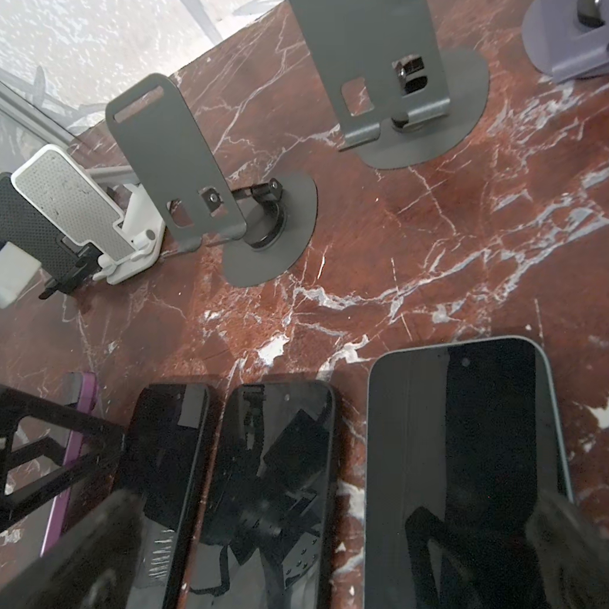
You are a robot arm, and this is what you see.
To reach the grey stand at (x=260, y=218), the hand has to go left.
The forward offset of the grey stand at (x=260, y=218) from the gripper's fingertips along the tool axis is 19.9 centimeters.
